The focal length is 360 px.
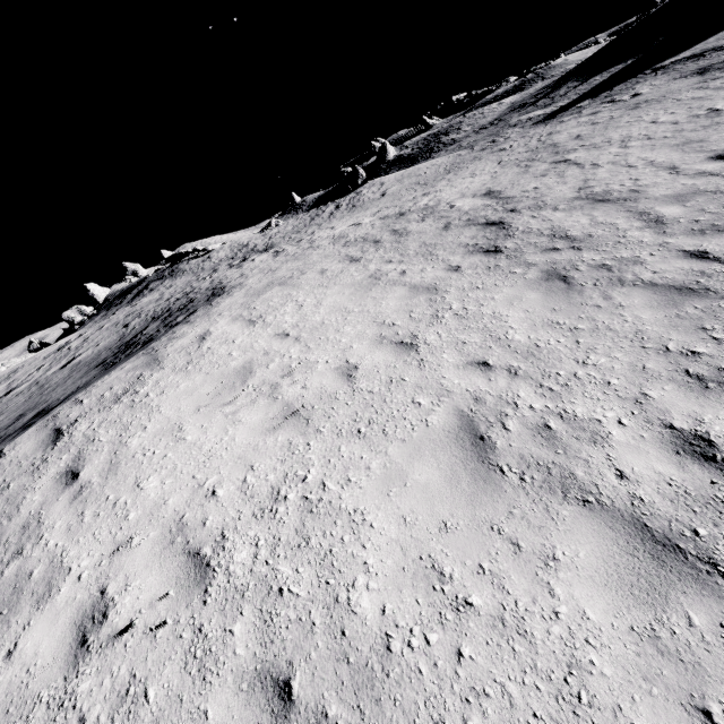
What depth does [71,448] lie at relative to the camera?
5.59 meters

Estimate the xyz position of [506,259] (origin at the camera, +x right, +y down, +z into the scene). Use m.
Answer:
(3.15, -2.23, 7.90)

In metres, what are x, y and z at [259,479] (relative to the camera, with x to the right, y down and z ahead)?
(-1.23, 1.41, 4.36)

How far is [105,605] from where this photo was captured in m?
3.50

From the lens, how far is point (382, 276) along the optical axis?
357 inches

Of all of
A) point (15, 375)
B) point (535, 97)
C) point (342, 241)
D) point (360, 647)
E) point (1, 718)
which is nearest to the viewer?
point (360, 647)

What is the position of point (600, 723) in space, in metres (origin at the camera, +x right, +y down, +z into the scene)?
(1.43, 2.17, 2.17)

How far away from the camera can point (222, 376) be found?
6617 mm

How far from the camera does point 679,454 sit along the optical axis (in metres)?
3.39

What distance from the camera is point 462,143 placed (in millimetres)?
39156

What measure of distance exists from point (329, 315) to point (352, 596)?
5.77 meters

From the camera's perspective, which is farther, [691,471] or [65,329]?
[65,329]

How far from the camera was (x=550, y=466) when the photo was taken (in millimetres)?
3607

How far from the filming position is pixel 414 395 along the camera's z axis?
4.96 meters

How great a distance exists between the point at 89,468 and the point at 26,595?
1649 mm

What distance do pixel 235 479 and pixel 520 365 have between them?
398cm

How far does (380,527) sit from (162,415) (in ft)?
13.9

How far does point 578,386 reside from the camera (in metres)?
4.38

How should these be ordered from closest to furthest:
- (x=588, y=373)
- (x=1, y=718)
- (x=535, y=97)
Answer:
(x=1, y=718) < (x=588, y=373) < (x=535, y=97)

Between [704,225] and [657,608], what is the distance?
6976 millimetres

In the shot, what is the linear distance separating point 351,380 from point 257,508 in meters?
2.34

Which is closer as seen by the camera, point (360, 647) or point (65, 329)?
point (360, 647)

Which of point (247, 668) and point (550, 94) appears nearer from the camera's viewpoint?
point (247, 668)
